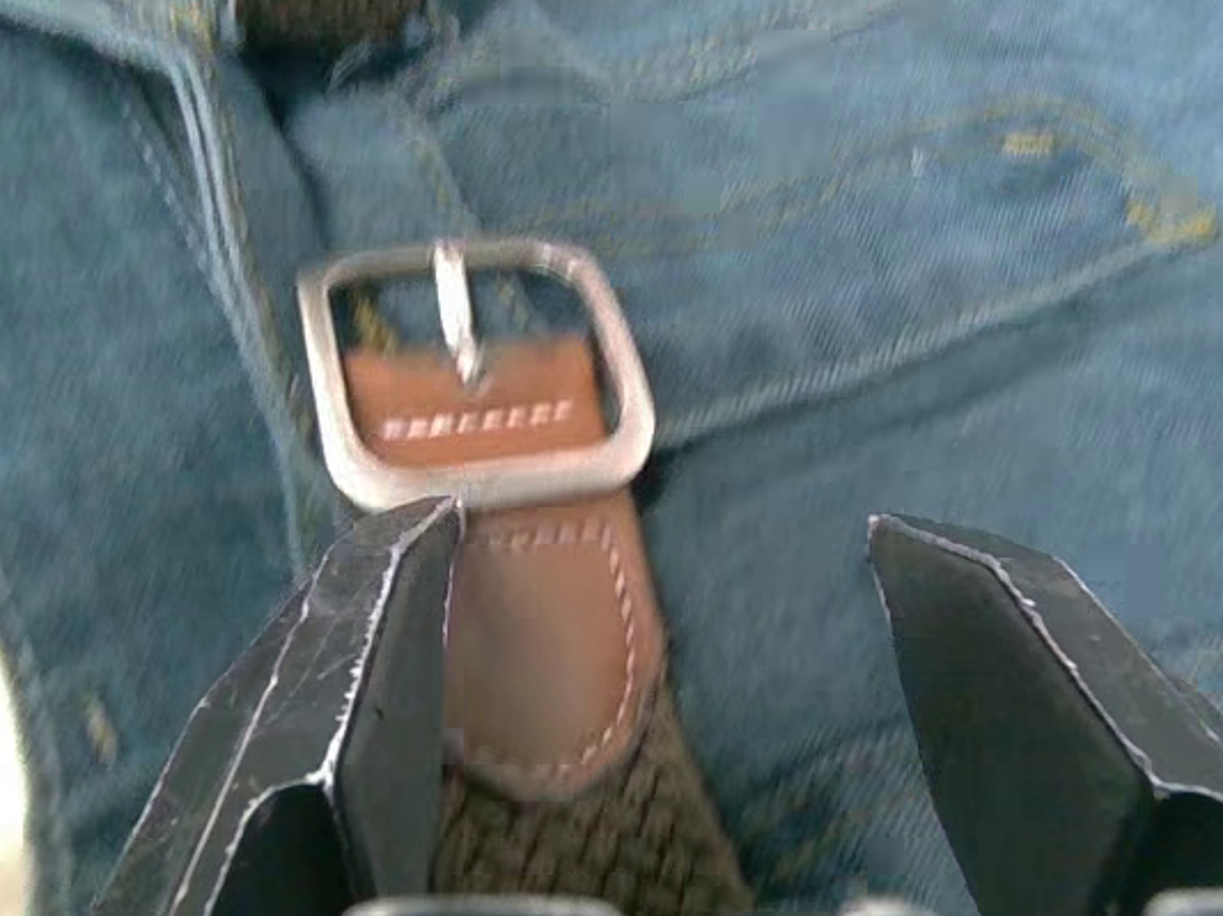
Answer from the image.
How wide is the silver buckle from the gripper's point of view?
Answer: 1.6 inches.
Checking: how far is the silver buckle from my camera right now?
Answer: 4.3 inches.
